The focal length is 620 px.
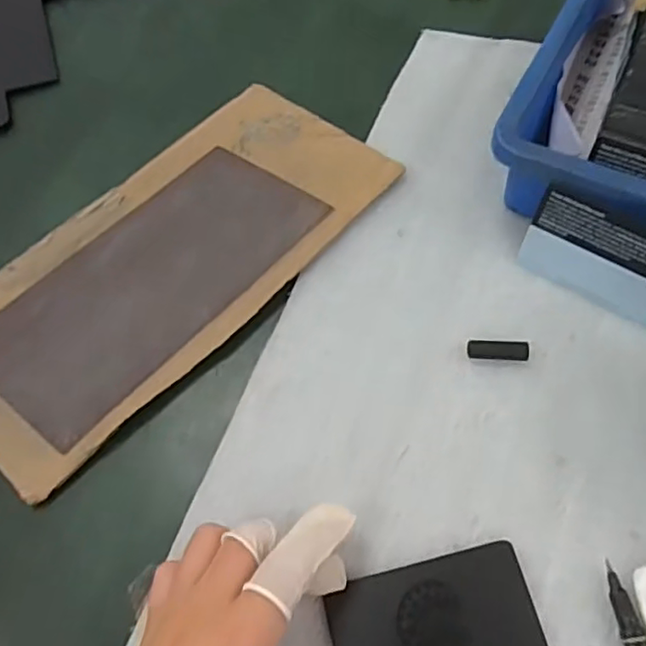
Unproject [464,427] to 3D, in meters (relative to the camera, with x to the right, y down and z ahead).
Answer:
(0.071, 0.052, 0.312)

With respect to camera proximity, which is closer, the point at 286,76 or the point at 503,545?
the point at 503,545

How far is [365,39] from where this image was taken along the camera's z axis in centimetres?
46.0

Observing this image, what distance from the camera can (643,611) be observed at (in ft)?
0.866

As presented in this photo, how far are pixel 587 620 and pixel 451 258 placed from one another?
0.190 metres

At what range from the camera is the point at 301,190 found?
38.5 centimetres

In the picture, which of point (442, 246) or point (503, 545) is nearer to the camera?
point (503, 545)

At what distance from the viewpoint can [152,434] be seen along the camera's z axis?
12.60 inches

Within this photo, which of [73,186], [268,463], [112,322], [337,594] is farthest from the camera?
[73,186]

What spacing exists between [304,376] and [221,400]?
4.5cm

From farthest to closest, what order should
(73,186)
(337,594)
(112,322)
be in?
(73,186) → (112,322) → (337,594)

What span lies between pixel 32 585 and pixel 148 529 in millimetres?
58

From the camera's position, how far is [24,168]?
1.379ft

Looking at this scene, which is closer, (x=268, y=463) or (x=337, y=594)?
(x=337, y=594)

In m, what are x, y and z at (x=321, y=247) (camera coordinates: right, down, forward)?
(-0.001, -0.045, 0.368)

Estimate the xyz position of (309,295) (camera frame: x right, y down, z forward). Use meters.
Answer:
(-0.007, -0.016, 0.355)

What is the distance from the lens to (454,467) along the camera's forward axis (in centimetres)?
30.4

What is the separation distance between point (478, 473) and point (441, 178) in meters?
0.182

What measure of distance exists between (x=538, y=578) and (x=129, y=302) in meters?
0.250

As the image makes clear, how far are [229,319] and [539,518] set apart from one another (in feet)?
0.615

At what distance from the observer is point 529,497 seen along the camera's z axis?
0.965 ft

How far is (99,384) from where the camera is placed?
328 mm

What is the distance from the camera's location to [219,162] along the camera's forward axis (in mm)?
403
